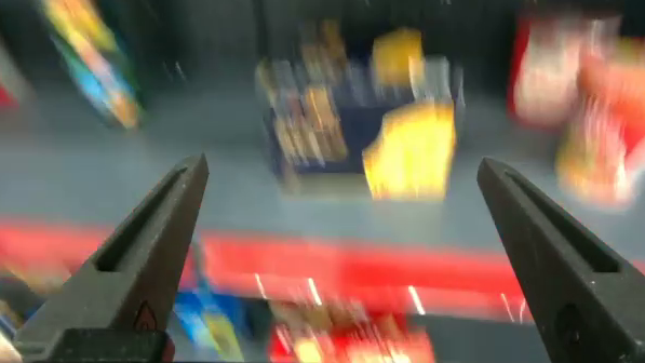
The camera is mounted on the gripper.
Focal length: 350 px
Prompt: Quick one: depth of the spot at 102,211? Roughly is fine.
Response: Somewhere near 34 cm.

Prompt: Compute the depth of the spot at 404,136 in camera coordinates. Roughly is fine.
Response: 31 cm.

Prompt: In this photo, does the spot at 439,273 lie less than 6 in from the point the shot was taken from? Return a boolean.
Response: False

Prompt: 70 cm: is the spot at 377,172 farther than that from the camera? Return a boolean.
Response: False

